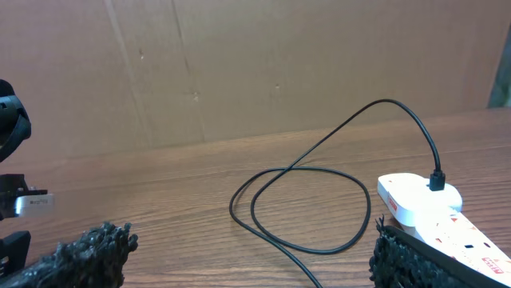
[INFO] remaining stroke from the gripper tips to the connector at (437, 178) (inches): 6.7
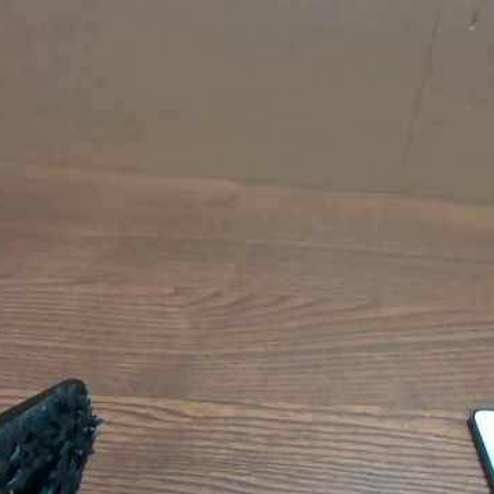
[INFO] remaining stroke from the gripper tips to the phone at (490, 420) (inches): 5.8
